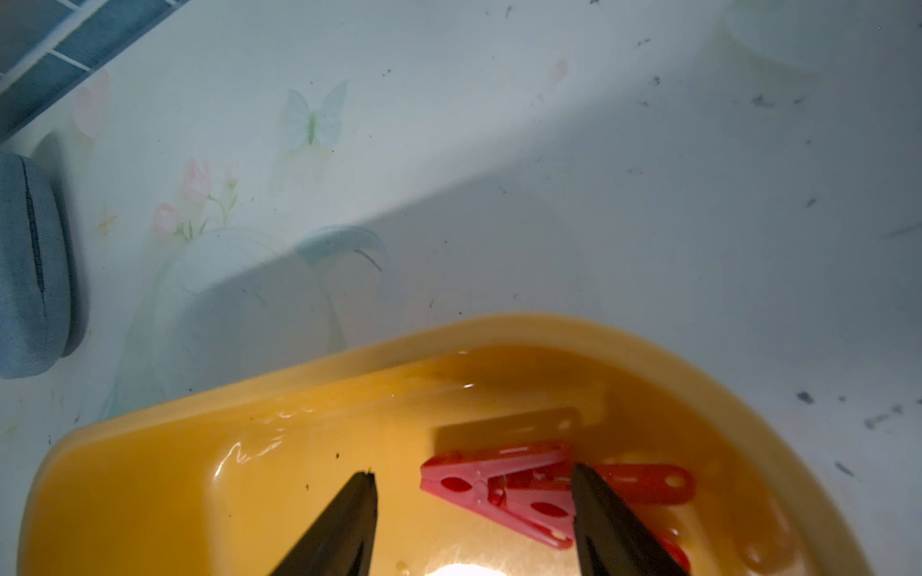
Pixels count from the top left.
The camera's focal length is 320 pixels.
the red clothespin less than 6 cm from the end effector fingertips
(1) Yes (2) No
(1) Yes
